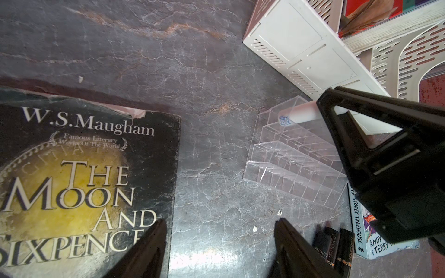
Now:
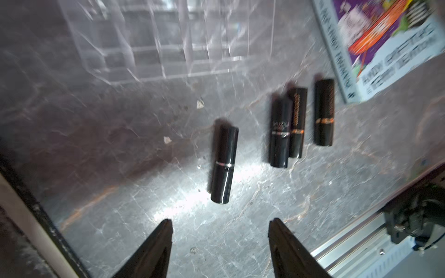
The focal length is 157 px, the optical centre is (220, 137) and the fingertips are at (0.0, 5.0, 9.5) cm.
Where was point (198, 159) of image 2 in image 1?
[265, 253]
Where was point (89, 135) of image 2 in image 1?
[218, 205]
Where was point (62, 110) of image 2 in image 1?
[214, 182]
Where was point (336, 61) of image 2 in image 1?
[354, 220]
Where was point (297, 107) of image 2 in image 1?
[332, 244]
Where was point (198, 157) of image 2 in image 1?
[266, 252]
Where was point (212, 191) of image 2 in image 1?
out of view
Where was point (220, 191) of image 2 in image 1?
out of view
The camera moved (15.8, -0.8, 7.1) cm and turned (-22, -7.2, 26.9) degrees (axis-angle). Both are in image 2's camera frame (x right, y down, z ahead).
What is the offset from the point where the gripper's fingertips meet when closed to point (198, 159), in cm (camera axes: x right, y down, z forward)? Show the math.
Same point in image 1: (265, 253)
Lens distortion: small
Corrected for the turn = (265, 253) rotated by (22, 7.2, -26.9) degrees = (309, 151)
Shift in x = 309 − 198 = 111 px
Pixels from centre = 309 − 220 = 89 px
Depth = (focal length × move right − pixels from centre × move ahead) / shift = (157 × 15.8 − 89 × 7.1) / 111 = (2480.6 − 631.9) / 111 = 1848.7 / 111 = 16.7 cm
Right of the camera = (x − centre x) × depth / focal length = (198 − 220) × 16.7 / 157 = -2.3 cm
Down from the camera = (y − centre y) × depth / focal length = (159 − 137) × 16.7 / 157 = 2.3 cm
From the fingertips = (right, down, depth) − fingertips = (-2.3, 2.3, 16.7) − (0.0, 5.0, 9.5) = (-2.3, -2.7, 7.2) cm
Would closing now pinch that exact spot? no
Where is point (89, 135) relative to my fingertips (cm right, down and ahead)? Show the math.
Same point in image 1: (218, 205)
Lens distortion: small
Corrected for the turn = (218, 205) rotated by (22, 7.2, -26.9) degrees = (252, 133)
Shift in x = 252 − 89 = 163 px
Pixels from centre = 252 − 220 = 32 px
Depth = (focal length × move right − pixels from centre × move ahead) / shift = (157 × 15.8 − 32 × 7.1) / 163 = (2480.6 − 227.2) / 163 = 2253.4 / 163 = 13.8 cm
Right of the camera = (x − centre x) × depth / focal length = (89 − 220) × 13.8 / 157 = -11.5 cm
Down from the camera = (y − centre y) × depth / focal length = (135 − 137) × 13.8 / 157 = -0.2 cm
From the fingertips = (right, down, depth) − fingertips = (-11.5, -0.2, 13.8) − (0.0, 5.0, 9.5) = (-11.5, -5.2, 4.3) cm
Would closing now pinch that exact spot? no
